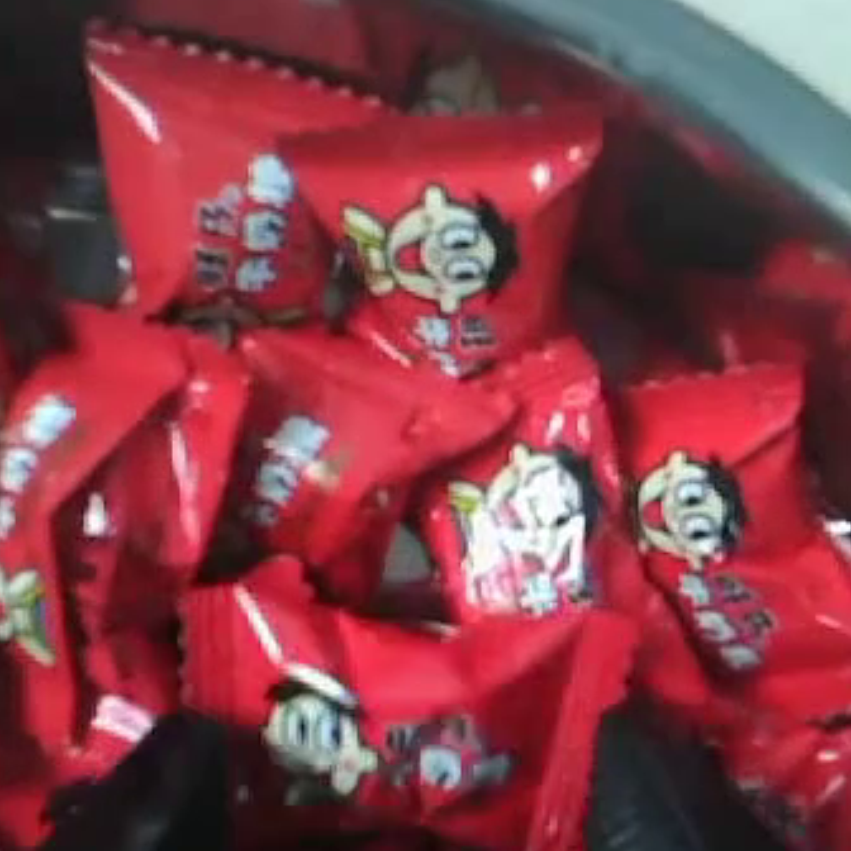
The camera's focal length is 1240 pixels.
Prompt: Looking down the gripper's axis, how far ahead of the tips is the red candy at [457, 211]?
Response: 0.013 meters in the pointing direction.

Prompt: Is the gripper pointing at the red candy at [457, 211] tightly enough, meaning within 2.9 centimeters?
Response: no

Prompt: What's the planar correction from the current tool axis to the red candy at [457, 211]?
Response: Go 0.004 meters to the right and 0.054 meters up.

